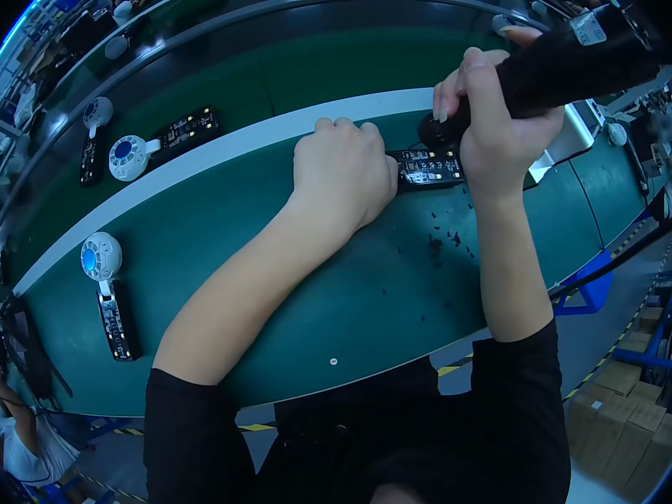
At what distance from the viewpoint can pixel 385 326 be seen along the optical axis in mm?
281

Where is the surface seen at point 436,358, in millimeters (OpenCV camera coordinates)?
(417, 442, 951)

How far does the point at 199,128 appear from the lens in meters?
0.27

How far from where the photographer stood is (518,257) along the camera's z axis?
0.18 metres

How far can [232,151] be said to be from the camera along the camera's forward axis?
284mm

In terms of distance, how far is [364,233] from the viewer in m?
0.28

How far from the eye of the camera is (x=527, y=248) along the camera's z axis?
0.18m

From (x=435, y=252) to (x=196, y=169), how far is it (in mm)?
309

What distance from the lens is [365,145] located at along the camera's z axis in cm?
20.3

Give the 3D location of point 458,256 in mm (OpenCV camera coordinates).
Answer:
(148, 5, 287)

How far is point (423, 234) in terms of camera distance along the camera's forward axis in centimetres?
28.7

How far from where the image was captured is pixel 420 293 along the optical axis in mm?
285

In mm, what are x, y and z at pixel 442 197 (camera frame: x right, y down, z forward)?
(129, -67, 290)

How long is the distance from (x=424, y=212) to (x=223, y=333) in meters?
0.25
